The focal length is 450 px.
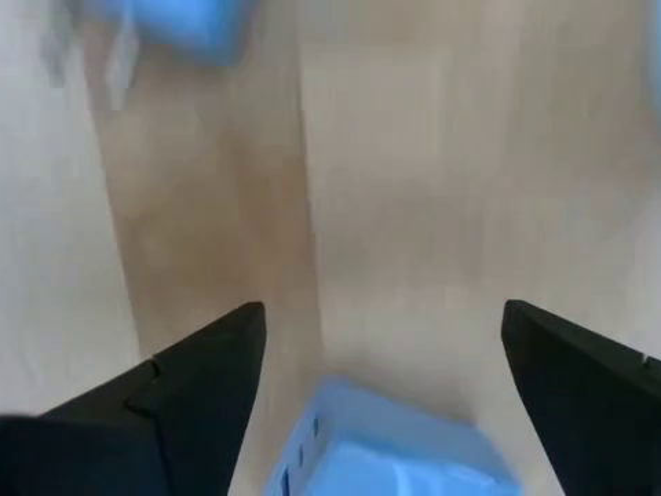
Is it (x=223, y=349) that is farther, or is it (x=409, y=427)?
(x=409, y=427)

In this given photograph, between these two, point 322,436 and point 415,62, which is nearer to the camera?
point 415,62

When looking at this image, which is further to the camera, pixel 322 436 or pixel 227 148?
pixel 322 436

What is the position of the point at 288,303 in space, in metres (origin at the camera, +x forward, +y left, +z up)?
(0.120, 0.011, -0.015)

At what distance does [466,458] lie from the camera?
0.457 ft

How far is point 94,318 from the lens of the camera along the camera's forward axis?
0.374 feet

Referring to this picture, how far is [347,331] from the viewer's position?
124 millimetres

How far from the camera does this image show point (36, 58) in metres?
0.099

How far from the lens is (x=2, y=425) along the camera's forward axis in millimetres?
37

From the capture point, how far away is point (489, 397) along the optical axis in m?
0.135

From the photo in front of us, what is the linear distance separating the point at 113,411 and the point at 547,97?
0.120m

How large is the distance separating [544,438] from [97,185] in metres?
0.113

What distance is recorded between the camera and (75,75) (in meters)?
0.101

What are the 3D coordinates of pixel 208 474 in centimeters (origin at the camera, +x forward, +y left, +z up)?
(7.6, 2.1, -3.8)

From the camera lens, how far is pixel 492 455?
14.0cm
